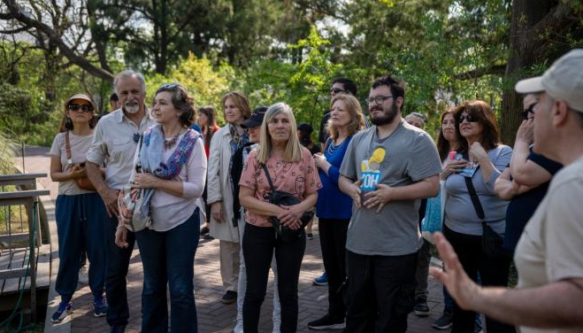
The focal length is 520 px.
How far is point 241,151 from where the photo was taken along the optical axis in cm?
499

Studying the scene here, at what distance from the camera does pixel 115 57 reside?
38998mm

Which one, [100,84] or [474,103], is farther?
[100,84]

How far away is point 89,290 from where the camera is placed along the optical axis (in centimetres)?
618

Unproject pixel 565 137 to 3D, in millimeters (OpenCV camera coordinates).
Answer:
(876, -92, 1641)

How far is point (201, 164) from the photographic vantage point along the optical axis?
415cm

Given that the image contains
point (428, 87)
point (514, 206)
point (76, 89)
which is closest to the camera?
point (514, 206)

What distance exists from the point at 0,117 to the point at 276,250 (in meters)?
12.0

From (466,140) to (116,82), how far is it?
314 cm

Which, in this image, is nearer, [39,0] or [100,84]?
[39,0]

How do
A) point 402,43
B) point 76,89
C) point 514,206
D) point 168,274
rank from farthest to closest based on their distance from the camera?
point 76,89 → point 402,43 → point 168,274 → point 514,206

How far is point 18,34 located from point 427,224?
19.0 m

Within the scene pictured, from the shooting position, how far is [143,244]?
4.05 meters

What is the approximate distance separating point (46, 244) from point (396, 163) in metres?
5.70

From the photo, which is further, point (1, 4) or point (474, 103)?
point (1, 4)

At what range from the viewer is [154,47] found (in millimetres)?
33078

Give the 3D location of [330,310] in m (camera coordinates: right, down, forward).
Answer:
(0.38, 1.39, 5.03)

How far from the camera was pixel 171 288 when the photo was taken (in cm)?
400

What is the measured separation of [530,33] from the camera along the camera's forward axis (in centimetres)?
759

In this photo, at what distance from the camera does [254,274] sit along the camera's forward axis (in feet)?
13.4

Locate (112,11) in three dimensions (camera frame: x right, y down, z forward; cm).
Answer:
(-1022, -884, 2997)

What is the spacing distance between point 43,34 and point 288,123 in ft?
63.1

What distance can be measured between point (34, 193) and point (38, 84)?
2246cm
